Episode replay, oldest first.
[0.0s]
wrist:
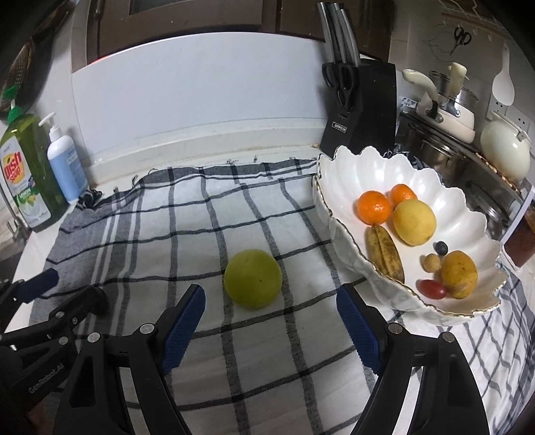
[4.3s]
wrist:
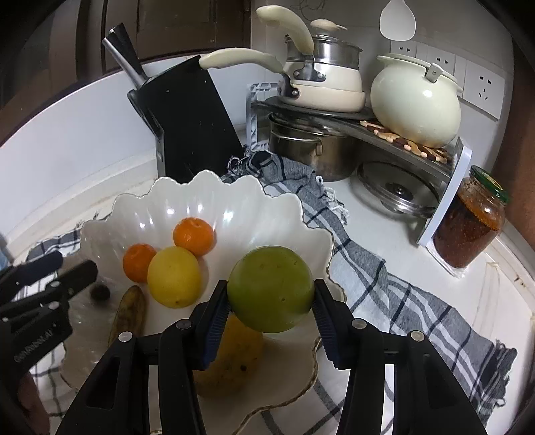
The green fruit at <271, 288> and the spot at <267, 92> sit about 41.8 cm from each other.
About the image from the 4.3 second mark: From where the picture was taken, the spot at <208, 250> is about 22.7 cm away.
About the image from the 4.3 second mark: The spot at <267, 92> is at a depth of 36.5 cm.
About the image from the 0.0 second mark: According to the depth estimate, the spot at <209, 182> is 30.2 cm from the camera.
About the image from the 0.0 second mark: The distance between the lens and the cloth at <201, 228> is 23.5 cm.
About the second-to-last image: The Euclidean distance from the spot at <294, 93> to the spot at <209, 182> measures 25.8 cm.
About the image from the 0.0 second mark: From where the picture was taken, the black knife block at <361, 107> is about 29.3 cm away.
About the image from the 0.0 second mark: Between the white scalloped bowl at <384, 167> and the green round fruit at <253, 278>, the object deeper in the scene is the white scalloped bowl.
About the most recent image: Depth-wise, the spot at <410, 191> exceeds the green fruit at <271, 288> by 22.4 cm.
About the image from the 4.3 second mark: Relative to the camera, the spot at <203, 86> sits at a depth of 24.7 cm.
